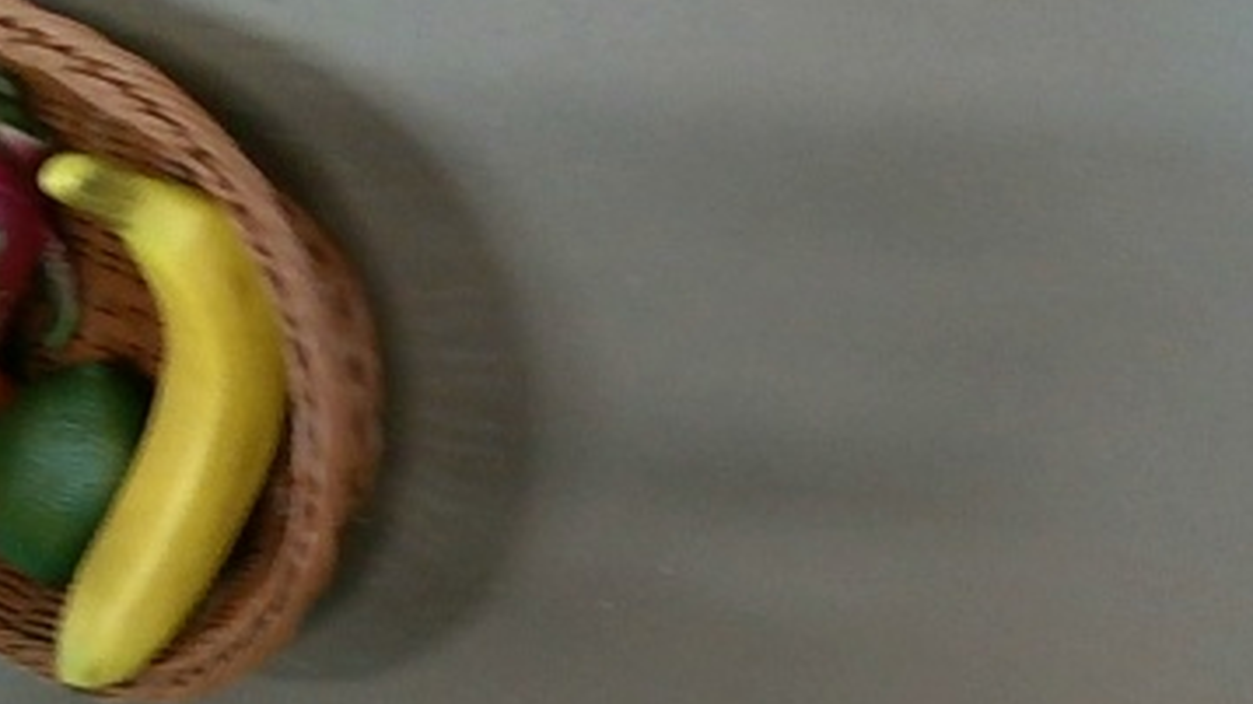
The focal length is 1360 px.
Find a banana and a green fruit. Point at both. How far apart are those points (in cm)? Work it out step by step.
Banana: pixel (201, 460), depth ≈ 47.1 cm
Green fruit: pixel (54, 453), depth ≈ 48.3 cm
Offset across the image ≈ 5.8 cm
Depth offset = 48.3 - 47.1 = 1.2 cm
Straight-line distance = sqrt(offset across the image^2 + depth offset^2) = sqrt(5.8^2 + 1.2^2) = 5.9 cm
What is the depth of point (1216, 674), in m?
0.436
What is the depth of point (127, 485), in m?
0.477
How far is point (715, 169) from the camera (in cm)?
44.3
